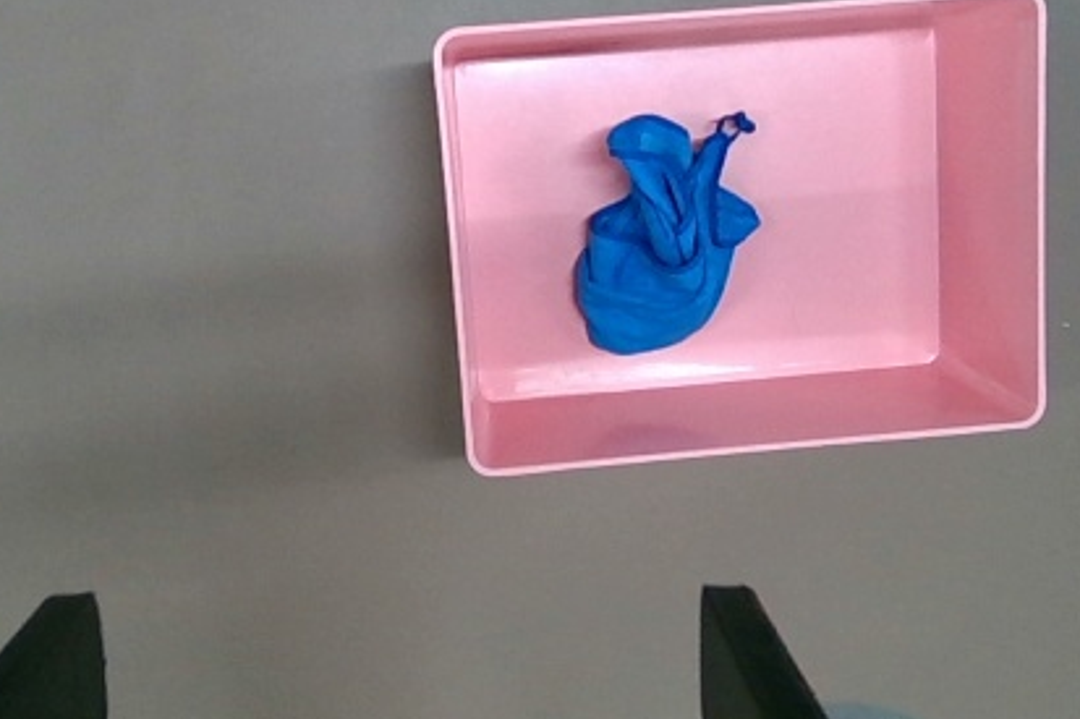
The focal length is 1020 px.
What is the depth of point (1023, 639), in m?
0.680
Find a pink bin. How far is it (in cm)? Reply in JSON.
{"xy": [877, 315], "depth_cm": 64.6}
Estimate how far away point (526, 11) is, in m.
0.612
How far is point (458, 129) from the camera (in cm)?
62.1
